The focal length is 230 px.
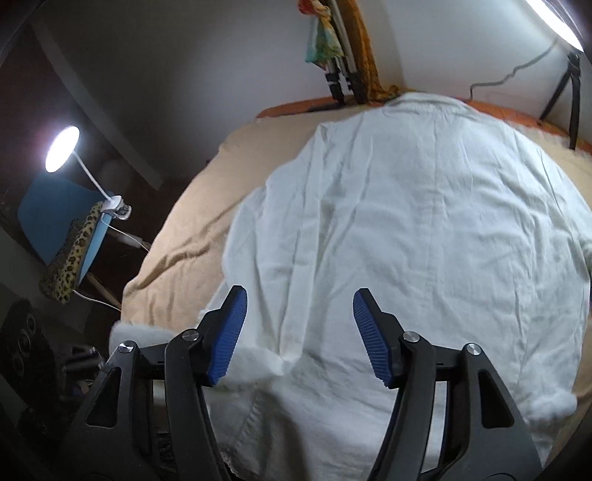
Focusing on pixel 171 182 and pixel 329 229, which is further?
pixel 171 182

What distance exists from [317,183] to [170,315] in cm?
27.5

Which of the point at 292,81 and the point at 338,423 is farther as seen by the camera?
the point at 292,81

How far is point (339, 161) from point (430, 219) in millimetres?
152

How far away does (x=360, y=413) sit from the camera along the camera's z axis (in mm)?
132

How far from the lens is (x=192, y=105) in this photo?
0.703m

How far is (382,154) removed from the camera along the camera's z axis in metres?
0.277

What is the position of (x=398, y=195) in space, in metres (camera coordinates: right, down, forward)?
(0.110, -0.045, 0.229)

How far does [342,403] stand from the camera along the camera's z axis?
0.466ft

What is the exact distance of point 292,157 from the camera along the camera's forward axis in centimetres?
36.7

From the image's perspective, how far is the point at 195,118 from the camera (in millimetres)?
759

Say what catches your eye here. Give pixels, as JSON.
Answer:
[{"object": "desk lamp", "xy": [63, 148]}]

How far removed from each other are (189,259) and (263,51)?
52.2 centimetres

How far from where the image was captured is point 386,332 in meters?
0.079

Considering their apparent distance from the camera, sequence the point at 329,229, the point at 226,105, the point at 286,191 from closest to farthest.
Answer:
the point at 329,229, the point at 286,191, the point at 226,105

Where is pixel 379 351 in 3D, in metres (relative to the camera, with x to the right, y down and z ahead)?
(0.032, 0.044, 0.076)

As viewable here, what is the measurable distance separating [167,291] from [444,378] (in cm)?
35.1

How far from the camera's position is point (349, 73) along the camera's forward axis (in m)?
0.360
